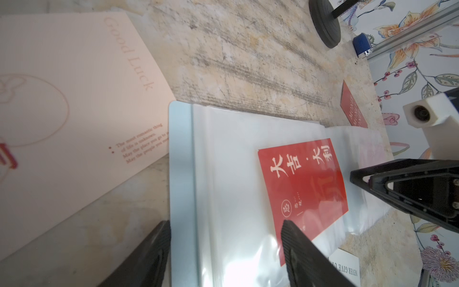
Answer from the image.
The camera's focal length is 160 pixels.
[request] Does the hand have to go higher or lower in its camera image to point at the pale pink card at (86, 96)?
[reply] up
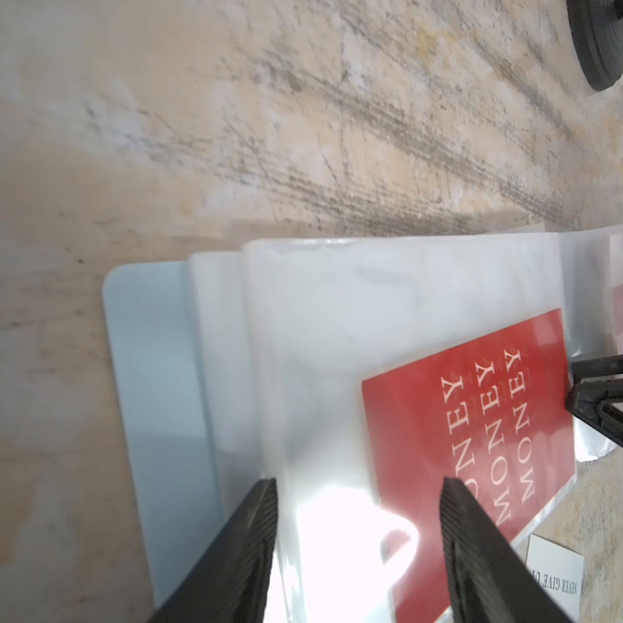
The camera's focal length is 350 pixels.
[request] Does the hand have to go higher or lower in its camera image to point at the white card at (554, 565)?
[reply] down
